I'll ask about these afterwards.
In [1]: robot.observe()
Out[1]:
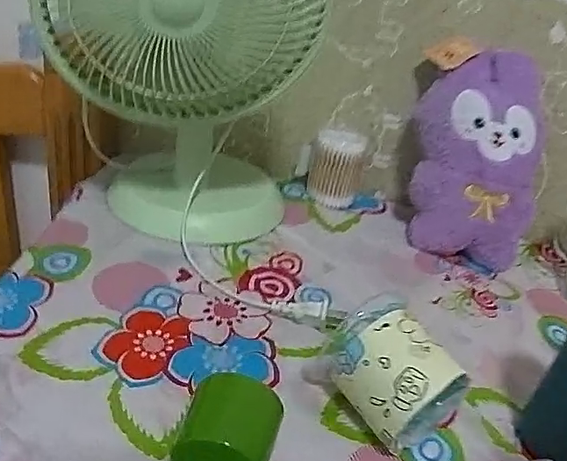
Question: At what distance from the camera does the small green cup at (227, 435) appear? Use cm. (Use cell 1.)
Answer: 24.6 cm.

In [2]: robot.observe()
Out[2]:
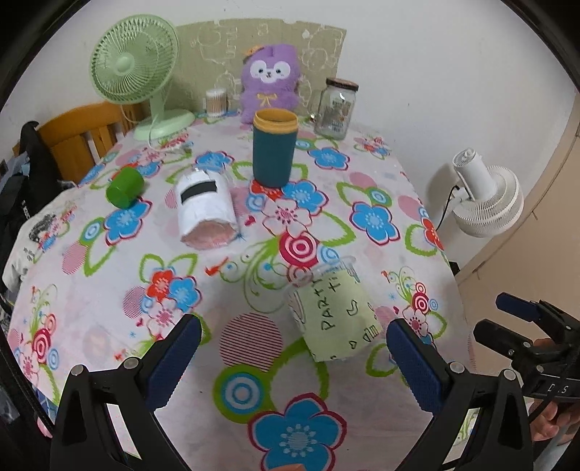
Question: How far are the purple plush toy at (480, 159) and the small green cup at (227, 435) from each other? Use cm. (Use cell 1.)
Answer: 37.1 cm.

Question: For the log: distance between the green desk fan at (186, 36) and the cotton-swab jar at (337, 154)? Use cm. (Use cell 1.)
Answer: 24.5 cm.

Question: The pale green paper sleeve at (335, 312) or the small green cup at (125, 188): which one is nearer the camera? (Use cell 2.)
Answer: The pale green paper sleeve.

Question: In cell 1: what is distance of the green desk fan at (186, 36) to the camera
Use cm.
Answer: 34.7 cm.

